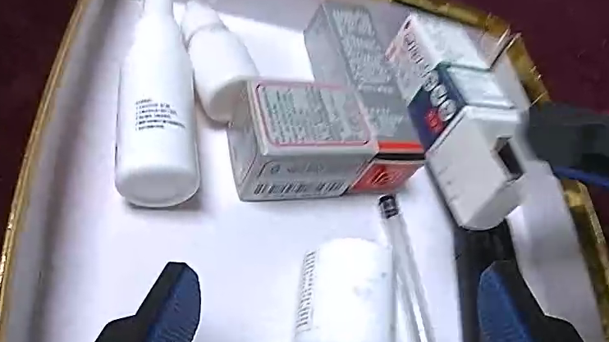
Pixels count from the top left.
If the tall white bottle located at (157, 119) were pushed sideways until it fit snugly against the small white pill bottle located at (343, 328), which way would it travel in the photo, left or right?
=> Right
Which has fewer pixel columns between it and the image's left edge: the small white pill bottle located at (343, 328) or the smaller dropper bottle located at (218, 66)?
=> The smaller dropper bottle
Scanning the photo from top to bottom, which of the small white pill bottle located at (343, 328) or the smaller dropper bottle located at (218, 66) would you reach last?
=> The small white pill bottle
